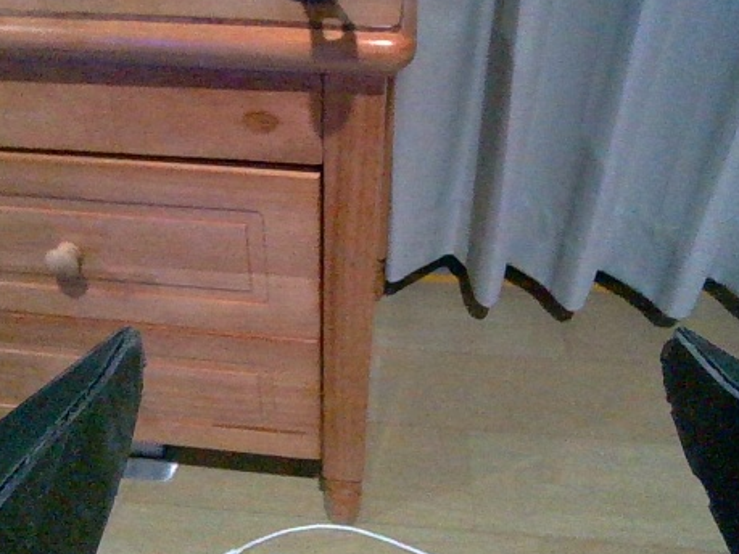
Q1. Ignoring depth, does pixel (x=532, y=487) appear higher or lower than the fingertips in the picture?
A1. lower

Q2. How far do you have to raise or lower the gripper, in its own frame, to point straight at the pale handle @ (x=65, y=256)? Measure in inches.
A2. 7.9 inches down

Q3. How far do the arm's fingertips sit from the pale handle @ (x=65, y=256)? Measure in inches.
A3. about 17.1 inches

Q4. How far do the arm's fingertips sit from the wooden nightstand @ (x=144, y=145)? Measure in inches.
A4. about 14.4 inches

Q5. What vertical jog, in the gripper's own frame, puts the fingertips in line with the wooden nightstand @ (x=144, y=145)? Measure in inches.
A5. 4.3 inches down

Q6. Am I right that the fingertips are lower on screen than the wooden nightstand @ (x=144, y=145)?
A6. yes

